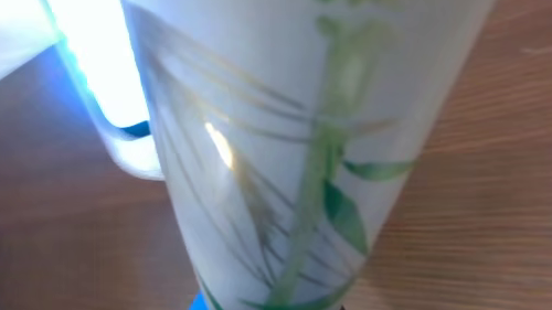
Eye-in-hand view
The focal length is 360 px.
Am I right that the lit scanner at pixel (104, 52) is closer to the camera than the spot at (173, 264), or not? Yes
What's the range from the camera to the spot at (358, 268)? Approx. 17.1 cm
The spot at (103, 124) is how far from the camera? Approx. 15.6 cm
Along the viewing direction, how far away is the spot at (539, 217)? Approx. 13.6 cm
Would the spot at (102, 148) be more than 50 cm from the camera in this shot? No
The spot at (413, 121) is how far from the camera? Approx. 14.7 cm
